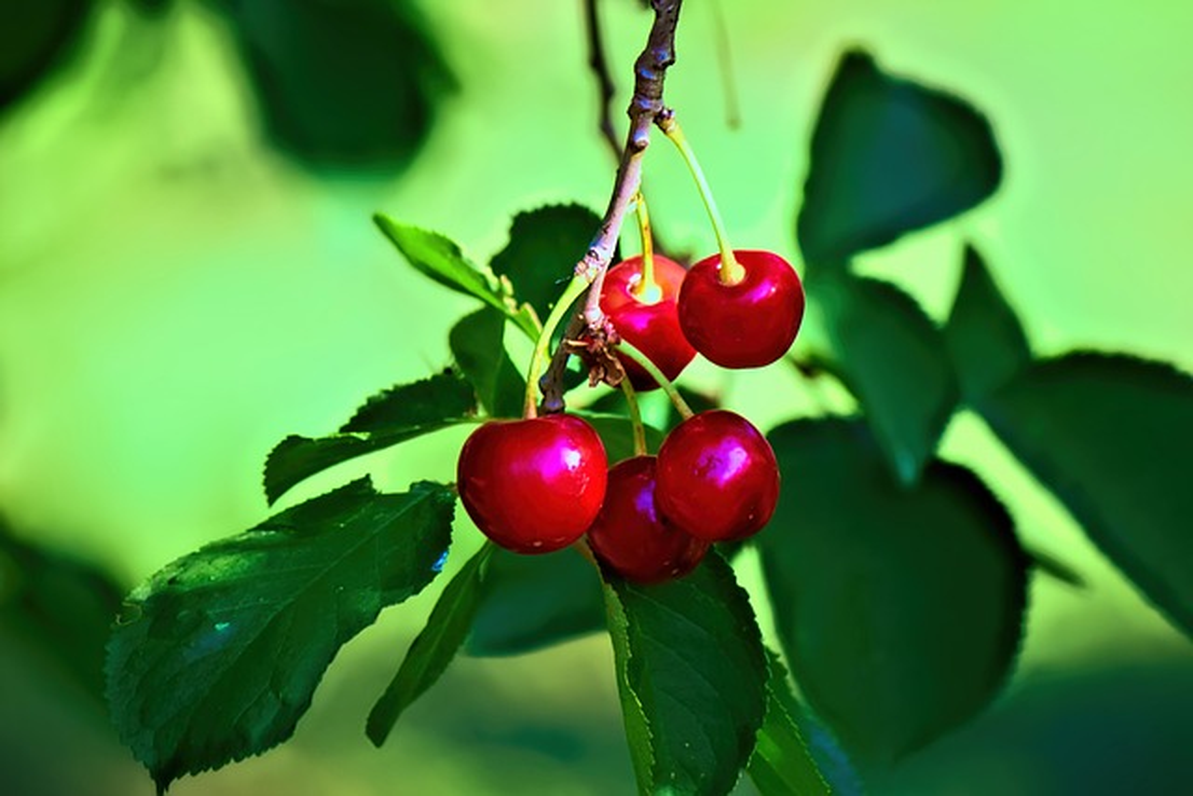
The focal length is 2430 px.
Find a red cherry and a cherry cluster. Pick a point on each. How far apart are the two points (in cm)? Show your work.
Red cherry: pixel (534, 481), depth ≈ 32.5 cm
Cherry cluster: pixel (688, 463), depth ≈ 32.9 cm
Offset across the image ≈ 2.1 cm
Depth offset = 32.9 - 32.5 = 0.4 cm
Total distance = √(offset across the image² + depth offset²) = √(2.1² + 0.4²) = 2.1 cm
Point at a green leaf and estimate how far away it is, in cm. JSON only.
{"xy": [890, 588], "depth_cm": 45.5}
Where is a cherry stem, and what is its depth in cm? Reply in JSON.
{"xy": [705, 192], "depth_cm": 33.1}
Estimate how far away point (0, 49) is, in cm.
56.1
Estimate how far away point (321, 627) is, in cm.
33.4
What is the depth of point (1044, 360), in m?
0.478
